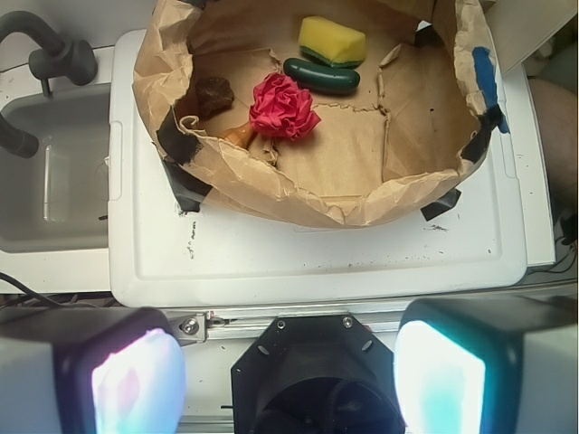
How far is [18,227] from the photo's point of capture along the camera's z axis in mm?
342

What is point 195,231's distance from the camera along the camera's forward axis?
293mm

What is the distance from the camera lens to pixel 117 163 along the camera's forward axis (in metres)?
0.30

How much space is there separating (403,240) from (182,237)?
0.708 ft

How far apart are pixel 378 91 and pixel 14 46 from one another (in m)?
0.43

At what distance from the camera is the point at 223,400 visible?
0.911 feet

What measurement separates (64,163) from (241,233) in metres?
0.29

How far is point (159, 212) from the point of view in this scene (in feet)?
0.97

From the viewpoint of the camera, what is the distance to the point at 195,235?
29.3 cm

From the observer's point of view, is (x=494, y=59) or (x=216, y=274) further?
(x=216, y=274)

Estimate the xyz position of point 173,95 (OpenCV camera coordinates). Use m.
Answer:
(-0.064, -0.079, 0.183)

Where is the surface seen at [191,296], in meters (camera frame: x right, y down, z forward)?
(-0.081, 0.072, 0.287)

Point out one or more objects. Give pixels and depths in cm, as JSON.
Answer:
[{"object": "grey sink", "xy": [50, 176], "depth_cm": 38.8}, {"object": "rock", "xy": [214, 95], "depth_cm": 27.6}]

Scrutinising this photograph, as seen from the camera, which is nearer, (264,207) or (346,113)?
(264,207)

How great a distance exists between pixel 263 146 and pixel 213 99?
0.214ft

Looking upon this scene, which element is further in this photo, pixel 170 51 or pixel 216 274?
pixel 216 274

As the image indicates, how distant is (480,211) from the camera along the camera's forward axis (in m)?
0.29

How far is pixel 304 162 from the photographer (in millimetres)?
289
